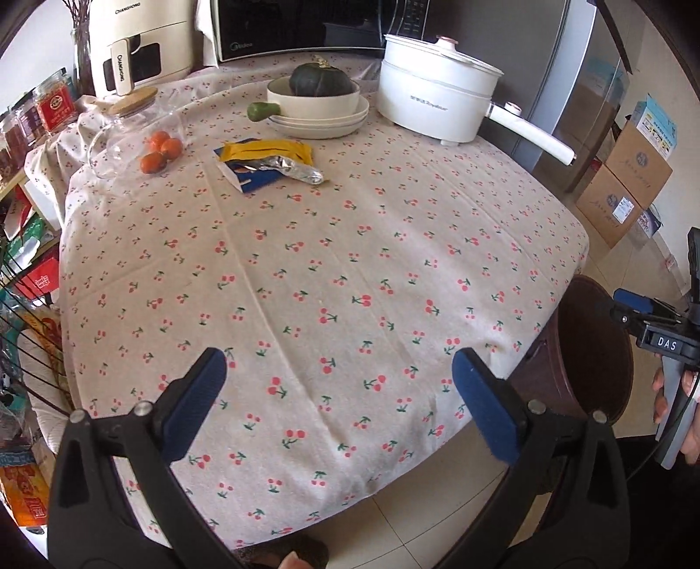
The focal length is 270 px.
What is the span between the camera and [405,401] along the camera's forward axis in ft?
0.618

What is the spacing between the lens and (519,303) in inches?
9.34

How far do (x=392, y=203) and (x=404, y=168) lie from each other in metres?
0.090

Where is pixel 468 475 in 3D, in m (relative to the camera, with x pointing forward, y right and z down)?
(0.387, 0.265, 0.409)

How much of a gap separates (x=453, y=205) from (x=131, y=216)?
0.425m

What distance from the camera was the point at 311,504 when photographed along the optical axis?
0.464ft

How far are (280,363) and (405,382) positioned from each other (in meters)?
0.101

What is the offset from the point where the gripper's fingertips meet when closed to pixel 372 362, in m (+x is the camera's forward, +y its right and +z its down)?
(0.078, 0.027, 0.036)

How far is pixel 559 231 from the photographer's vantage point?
32.5 cm

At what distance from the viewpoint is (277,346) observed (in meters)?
0.209

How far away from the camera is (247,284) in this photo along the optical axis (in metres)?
0.238

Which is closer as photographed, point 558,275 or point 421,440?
point 421,440

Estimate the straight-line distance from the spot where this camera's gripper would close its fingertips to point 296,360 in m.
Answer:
0.087

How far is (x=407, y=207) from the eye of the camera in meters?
0.305

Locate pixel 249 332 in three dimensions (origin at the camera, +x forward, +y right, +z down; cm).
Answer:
(21.3, -7.5, 4.8)

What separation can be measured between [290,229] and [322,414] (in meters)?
0.186

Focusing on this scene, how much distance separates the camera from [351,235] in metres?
0.282

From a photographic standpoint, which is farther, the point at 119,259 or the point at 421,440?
the point at 119,259

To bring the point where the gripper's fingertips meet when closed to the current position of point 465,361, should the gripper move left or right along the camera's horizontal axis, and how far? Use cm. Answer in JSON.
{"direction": "right", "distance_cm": 5.1}

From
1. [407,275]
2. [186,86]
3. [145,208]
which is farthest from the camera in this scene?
[186,86]

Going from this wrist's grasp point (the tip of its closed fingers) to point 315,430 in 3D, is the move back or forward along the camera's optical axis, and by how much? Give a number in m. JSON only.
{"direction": "forward", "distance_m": 0.044}

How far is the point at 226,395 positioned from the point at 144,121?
1.591 feet

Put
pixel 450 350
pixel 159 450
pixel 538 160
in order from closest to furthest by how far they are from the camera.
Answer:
pixel 159 450 → pixel 450 350 → pixel 538 160

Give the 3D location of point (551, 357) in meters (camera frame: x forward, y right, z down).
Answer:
(0.248, 0.268, 0.104)

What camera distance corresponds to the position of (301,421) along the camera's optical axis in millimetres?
178

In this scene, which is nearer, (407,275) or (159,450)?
(159,450)

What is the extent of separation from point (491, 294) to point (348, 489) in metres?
0.221
